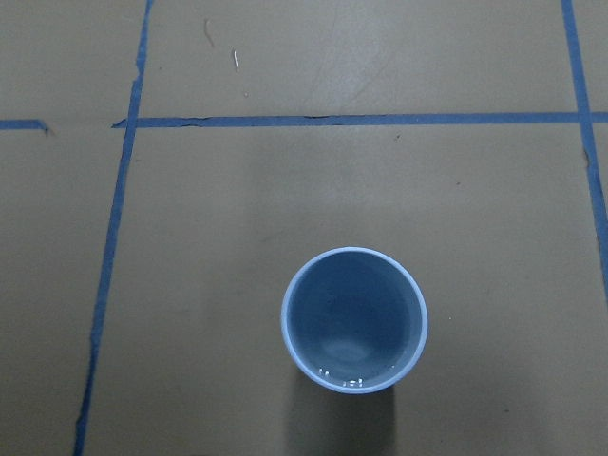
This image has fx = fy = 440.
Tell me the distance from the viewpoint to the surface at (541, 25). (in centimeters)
The depth is 40.0 centimeters.
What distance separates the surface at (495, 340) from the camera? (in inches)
13.0 inches, roughly.
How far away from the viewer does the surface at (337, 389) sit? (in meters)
I'd say 0.227 meters.
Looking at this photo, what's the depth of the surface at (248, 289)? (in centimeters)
The surface at (248, 289) sits about 35.3 centimeters away.
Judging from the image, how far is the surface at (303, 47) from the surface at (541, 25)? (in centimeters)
I'd say 21.9 centimeters.
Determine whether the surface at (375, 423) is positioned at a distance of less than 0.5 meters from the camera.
Yes.
